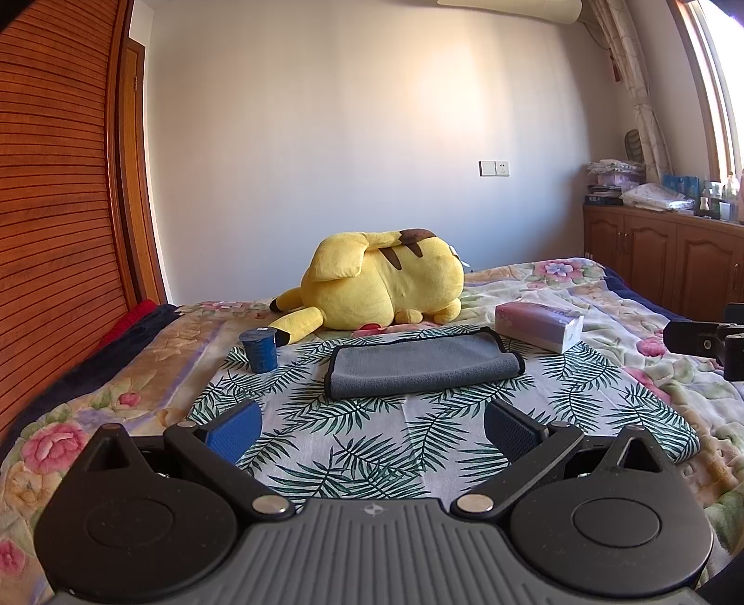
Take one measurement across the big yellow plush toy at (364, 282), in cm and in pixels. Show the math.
Real size ≈ 21.2 cm
Edge pixels: (358, 232), (370, 323)
Size in the image = √((370 - 358)² + (323 - 232)²) = 92 px
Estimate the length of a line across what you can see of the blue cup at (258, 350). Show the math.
Real size ≈ 5.3 cm
Edge pixels: (245, 351), (276, 349)
Size in the image = √((276 - 245)² + (351 - 349)²) = 31 px
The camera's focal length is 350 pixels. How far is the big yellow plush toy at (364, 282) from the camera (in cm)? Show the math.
Distance = focal length × real size / size in the image = 350 × 21.2 / 92 = 80.7 cm
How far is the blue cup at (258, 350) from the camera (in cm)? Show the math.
Distance = focal length × real size / size in the image = 350 × 5.3 / 31 = 59.8 cm
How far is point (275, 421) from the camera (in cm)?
43.4
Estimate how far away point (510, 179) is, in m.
1.66
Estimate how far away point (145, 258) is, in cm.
154.8
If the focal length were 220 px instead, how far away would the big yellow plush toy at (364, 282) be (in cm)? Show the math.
Distance = focal length × real size / size in the image = 220 × 21.2 / 92 = 50.7 cm
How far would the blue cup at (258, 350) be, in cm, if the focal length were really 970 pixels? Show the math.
Distance = focal length × real size / size in the image = 970 × 5.3 / 31 = 165.8 cm
